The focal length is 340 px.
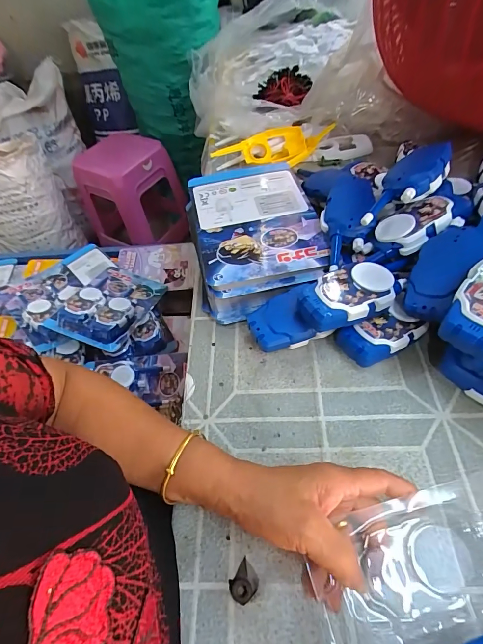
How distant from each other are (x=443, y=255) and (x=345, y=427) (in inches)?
8.13

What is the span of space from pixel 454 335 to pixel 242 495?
0.220 metres

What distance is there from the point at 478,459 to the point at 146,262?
86.0 centimetres

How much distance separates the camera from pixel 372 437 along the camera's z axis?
33.7cm

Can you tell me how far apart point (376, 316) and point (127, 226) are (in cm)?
143.4

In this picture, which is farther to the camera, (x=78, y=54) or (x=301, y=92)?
(x=78, y=54)

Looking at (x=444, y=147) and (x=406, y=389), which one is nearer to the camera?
(x=406, y=389)

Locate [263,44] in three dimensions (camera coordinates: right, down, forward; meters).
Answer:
(0.066, -0.837, 1.037)

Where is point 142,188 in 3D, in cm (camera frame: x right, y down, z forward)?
(-37.1, -49.7, 128.3)

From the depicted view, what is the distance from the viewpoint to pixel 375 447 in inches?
13.02

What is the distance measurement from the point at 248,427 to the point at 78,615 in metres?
0.211

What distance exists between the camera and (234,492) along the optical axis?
0.262 m

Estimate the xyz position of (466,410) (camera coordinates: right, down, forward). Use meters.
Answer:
(0.225, 0.088, 0.345)

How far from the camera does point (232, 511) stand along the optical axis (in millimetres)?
259

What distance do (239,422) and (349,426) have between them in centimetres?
11.2

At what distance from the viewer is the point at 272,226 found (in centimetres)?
48.0

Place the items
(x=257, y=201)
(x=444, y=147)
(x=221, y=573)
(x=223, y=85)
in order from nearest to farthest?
(x=221, y=573)
(x=444, y=147)
(x=257, y=201)
(x=223, y=85)

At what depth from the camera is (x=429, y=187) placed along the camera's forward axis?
0.414m

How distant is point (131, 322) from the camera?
30.12 inches

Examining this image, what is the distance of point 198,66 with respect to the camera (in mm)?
1087

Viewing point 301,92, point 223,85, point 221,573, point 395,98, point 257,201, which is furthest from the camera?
point 223,85

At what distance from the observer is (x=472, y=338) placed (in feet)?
0.930

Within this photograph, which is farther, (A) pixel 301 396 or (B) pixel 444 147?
(B) pixel 444 147
